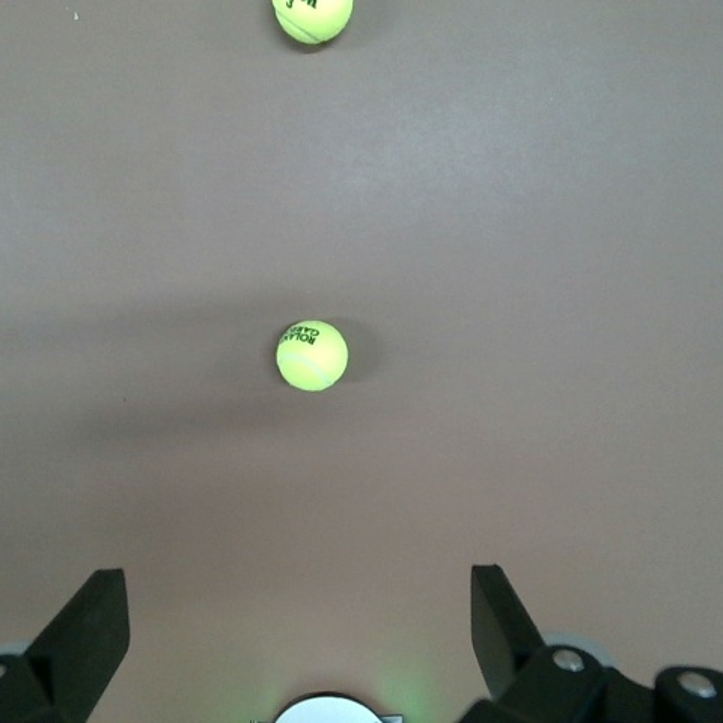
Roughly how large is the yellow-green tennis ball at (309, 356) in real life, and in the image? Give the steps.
True size ≈ 6.5 cm
Edge pixels: (277, 356), (347, 356)
Size in pixels = 347 − 277 = 70 px
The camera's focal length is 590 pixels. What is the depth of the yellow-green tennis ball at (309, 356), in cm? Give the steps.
Depth = focal length × true size / size in pixels = 590 × 6.5 / 70 = 54.8 cm
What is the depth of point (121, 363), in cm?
60.4
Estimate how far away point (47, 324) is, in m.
0.593
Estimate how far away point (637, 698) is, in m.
0.100
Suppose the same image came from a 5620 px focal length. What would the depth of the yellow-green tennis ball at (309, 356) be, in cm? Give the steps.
Depth = focal length × true size / size in pixels = 5620 × 6.5 / 70 = 521.9 cm
